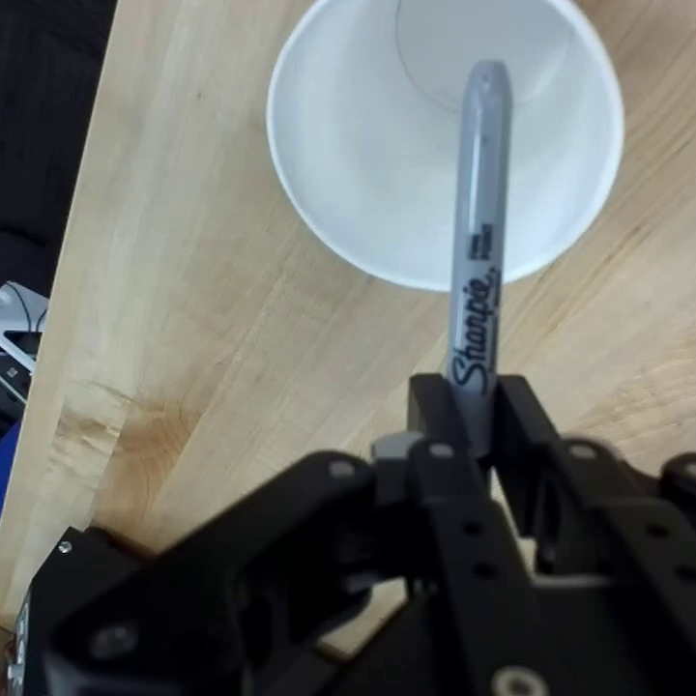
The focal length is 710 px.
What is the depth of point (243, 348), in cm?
40.6
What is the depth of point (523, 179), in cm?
22.6
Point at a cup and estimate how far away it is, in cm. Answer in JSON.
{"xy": [371, 209], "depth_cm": 21.4}
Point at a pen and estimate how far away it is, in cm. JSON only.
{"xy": [487, 93], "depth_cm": 15.3}
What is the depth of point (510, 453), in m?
0.15
